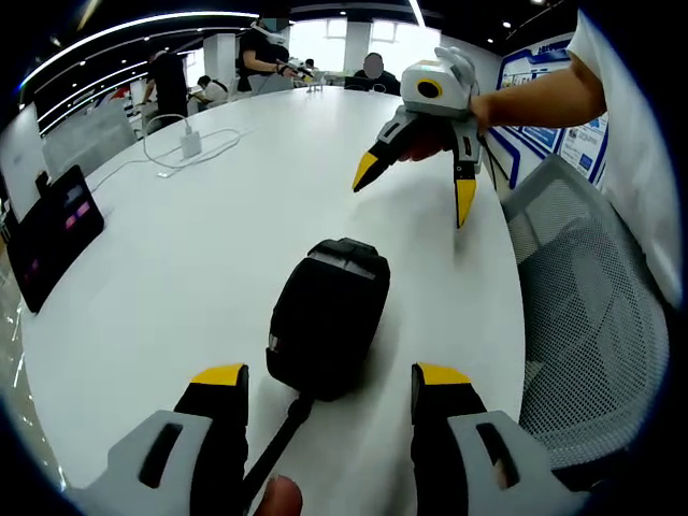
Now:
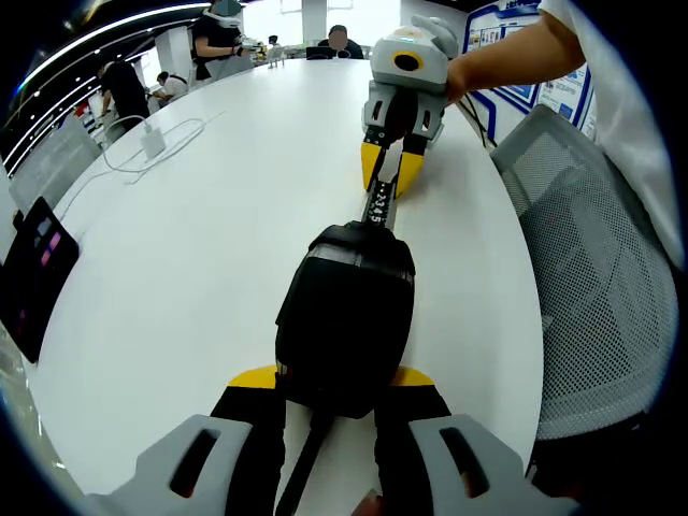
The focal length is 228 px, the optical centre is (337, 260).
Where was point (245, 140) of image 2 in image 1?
[276, 158]
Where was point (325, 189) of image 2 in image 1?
[341, 213]
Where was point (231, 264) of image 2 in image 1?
[247, 264]
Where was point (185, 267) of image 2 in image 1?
[204, 259]
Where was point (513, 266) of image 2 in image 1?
[508, 302]
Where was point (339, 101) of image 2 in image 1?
[368, 134]
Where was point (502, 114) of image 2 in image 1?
[525, 163]
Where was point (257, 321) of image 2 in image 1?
[260, 316]
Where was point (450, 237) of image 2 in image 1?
[450, 269]
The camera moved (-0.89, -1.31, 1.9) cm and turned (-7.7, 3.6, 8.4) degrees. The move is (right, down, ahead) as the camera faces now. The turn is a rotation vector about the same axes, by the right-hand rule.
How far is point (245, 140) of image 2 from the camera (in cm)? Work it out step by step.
Same point in image 1: (276, 158)
Lens distortion: too large to triangulate
Estimated depth ≈ 30.5 cm
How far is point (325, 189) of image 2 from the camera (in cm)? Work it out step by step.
Same point in image 1: (341, 213)
Lens distortion: small
Without the rotation = (341, 213) rotated by (7.7, -3.6, -8.4) degrees = (317, 181)
Disparity in x = 317 − 325 = -8 px, too small to triangulate
Estimated depth ≈ 23.0 cm
